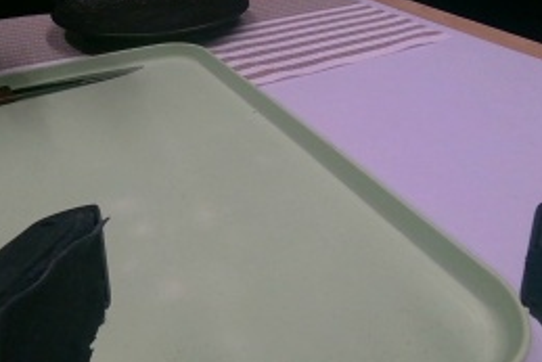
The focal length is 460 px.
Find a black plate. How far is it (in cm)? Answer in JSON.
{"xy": [164, 9], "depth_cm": 52.5}
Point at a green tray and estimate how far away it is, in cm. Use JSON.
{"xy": [308, 325], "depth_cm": 18.5}
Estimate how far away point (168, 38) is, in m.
0.444
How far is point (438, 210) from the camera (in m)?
0.251
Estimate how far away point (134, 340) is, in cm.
18.0
